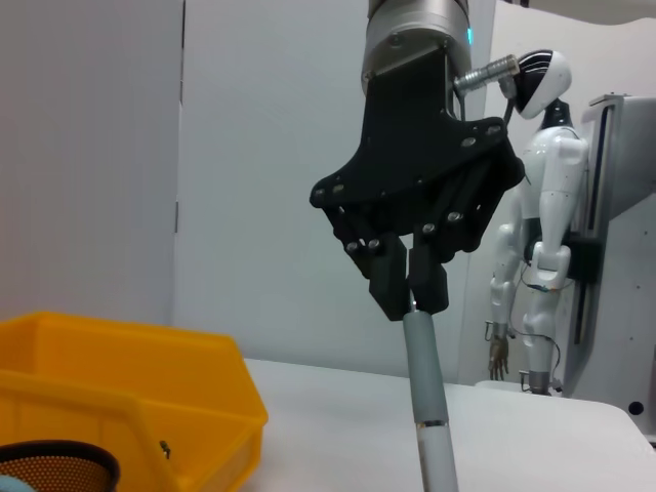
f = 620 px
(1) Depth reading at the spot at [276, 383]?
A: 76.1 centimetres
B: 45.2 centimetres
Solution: A
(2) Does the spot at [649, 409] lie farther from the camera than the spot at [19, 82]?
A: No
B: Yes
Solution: B
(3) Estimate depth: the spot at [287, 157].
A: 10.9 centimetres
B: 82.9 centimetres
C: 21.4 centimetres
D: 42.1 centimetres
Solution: B
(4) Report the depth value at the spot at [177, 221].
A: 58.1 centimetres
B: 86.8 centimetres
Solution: B
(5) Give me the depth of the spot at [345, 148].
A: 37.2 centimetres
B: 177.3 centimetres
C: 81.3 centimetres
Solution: C
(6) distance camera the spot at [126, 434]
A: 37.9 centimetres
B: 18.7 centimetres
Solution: A
